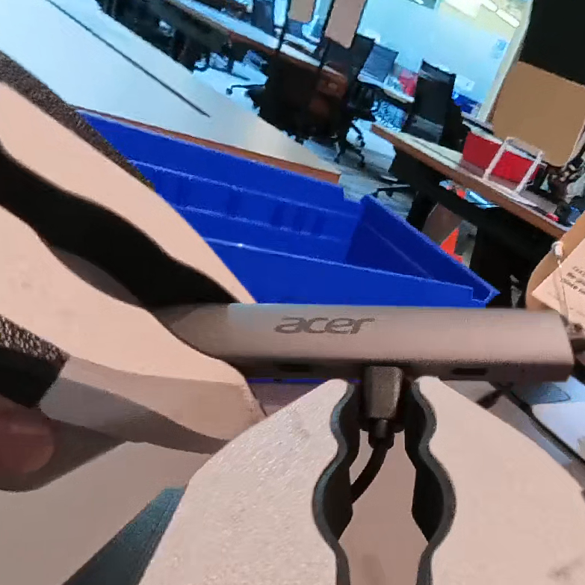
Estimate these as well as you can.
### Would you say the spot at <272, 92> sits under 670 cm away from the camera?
Yes.

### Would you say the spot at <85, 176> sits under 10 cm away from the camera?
No.

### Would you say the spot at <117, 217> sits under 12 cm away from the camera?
No.

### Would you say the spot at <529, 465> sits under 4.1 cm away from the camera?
No.

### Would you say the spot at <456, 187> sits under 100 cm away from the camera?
No.

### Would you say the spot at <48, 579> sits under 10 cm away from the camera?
No.

